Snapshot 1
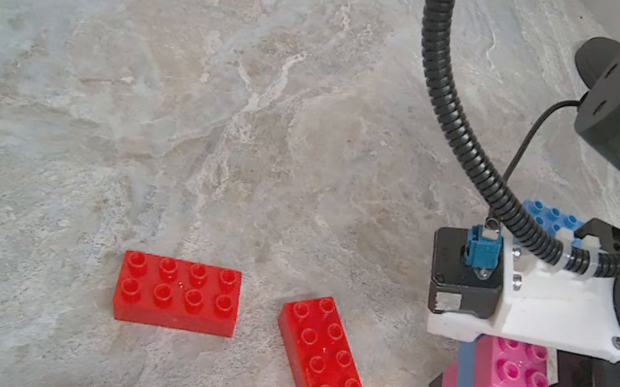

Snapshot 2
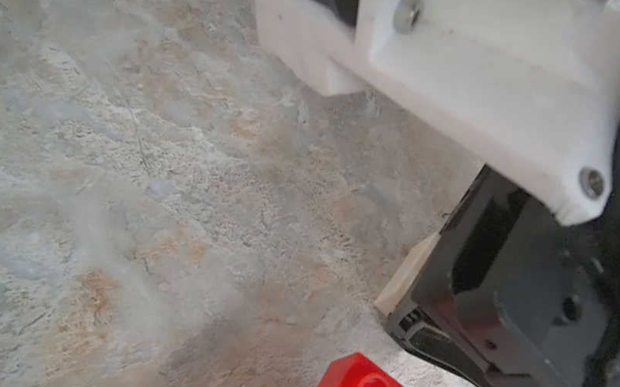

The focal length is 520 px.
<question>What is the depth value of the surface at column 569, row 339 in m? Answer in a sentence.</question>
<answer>I'd estimate 0.096 m.</answer>
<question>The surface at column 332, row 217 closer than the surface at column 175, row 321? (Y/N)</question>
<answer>N</answer>
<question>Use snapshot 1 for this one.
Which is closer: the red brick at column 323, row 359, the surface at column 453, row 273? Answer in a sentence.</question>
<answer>That would be the surface at column 453, row 273.</answer>
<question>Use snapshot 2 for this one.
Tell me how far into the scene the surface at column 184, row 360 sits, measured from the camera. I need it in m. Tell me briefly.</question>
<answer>Depth: 0.158 m.</answer>
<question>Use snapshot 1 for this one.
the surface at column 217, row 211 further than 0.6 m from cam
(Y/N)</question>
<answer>N</answer>
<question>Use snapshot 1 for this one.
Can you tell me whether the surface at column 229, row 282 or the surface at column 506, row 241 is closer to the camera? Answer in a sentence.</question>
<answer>The surface at column 506, row 241 is closer to the camera.</answer>
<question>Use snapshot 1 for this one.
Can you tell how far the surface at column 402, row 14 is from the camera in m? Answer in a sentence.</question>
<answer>The camera is 0.523 m from the surface at column 402, row 14.</answer>
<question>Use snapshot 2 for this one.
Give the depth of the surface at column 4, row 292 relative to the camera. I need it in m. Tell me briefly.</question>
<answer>Depth: 0.151 m.</answer>
